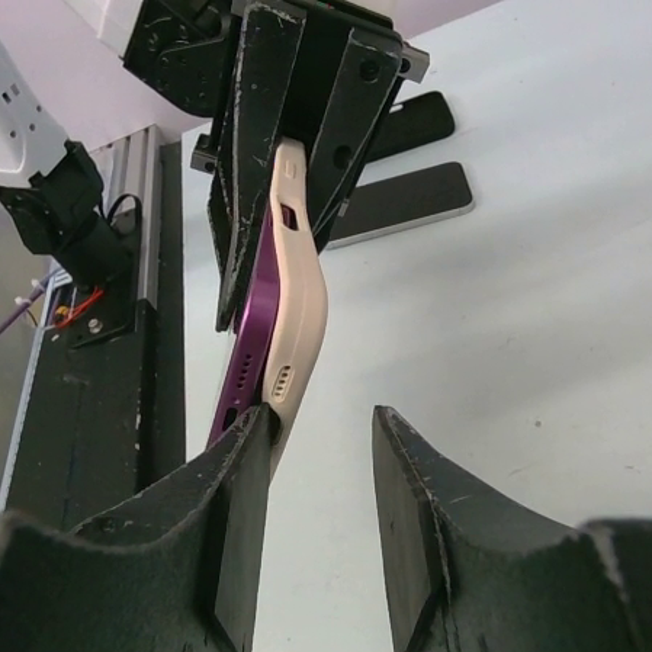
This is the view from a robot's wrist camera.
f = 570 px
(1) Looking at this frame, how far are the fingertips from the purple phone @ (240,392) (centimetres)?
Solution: 2.4 cm in a straight line.
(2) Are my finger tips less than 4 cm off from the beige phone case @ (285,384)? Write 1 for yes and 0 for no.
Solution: 1
